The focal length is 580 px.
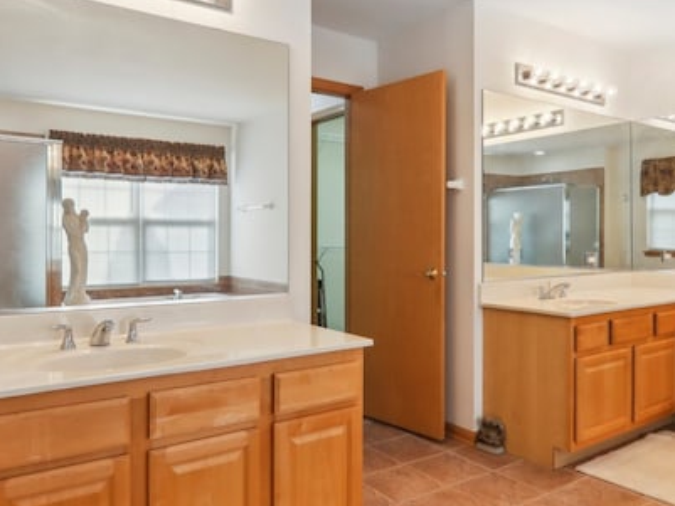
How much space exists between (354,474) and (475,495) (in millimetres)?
892

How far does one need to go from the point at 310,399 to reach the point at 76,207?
1096mm

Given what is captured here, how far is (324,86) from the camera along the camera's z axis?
12.3ft

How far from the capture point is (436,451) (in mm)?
3313

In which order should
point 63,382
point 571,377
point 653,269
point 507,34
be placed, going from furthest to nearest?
point 653,269
point 507,34
point 571,377
point 63,382

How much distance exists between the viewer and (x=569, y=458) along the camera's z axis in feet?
10.2

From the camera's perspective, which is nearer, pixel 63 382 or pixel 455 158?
pixel 63 382

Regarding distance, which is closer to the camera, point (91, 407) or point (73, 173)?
point (91, 407)

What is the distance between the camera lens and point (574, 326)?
9.70 ft

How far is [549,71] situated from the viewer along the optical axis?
12.2ft

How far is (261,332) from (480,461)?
5.17 feet

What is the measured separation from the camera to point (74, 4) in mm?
2079

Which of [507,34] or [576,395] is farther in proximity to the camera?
[507,34]

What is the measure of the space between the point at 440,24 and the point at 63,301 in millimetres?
2709

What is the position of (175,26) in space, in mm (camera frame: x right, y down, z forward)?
(-645, -908, 2295)

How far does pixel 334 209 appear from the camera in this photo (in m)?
4.98

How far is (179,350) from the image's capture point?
2.01m

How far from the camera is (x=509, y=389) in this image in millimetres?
3251

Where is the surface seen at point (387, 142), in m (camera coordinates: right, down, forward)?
(0.32, -0.70, 3.64)

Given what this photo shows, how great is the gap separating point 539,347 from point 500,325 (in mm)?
277

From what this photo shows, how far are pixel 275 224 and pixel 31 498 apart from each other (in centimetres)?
140

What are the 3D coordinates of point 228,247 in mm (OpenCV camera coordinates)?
(-462, -23, 2462)

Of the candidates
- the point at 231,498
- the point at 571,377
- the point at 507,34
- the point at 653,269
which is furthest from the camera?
the point at 653,269
